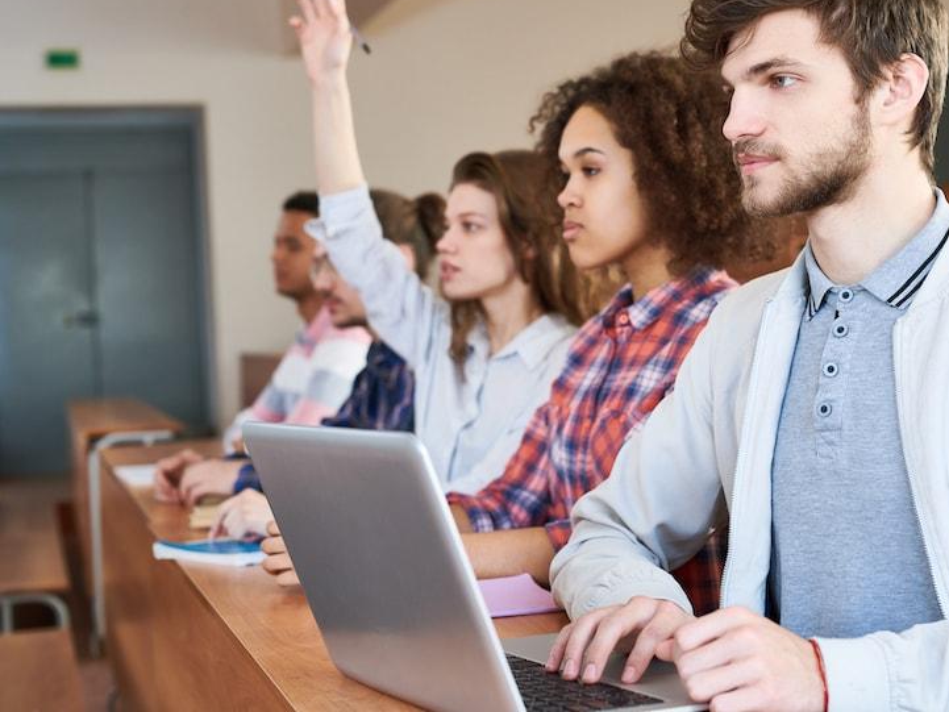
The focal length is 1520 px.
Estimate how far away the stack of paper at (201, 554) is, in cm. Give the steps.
Edge pixels: (152, 548), (264, 555)
True size: about 15.5 cm
Size in the image = sqrt((264 - 152)^2 + (555 - 548)^2) = 112 px
Distance = focal length * true size / size in the image = 1520 * 15.5 / 112 = 210.4 cm
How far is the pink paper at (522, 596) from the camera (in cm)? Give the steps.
Edge pixels: (484, 602), (550, 592)
True size: about 7.5 cm
Size in the image = sqrt((550 - 484)^2 + (602 - 592)^2) = 67 px
Distance = focal length * true size / size in the image = 1520 * 7.5 / 67 = 170.1 cm
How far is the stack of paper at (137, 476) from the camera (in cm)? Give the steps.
Edge pixels: (113, 470), (156, 470)
True size: about 9.5 cm
Size in the image = 156 - 113 = 43 px
Distance = focal length * true size / size in the image = 1520 * 9.5 / 43 = 335.8 cm
